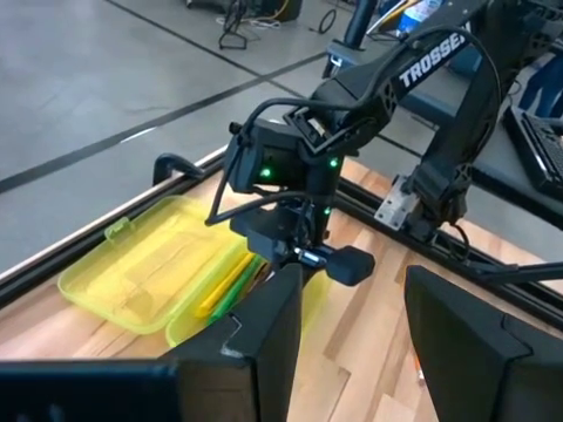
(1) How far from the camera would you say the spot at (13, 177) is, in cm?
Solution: ~175.5 cm.
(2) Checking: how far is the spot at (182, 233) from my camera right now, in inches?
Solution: ~22.3 in.
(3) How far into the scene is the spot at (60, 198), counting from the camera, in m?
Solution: ~1.718 m.
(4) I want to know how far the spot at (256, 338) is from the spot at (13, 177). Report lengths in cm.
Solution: ~204.9 cm.
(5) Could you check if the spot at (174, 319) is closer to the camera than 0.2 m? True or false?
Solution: False.
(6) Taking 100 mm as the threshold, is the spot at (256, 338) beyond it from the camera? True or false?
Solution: False.
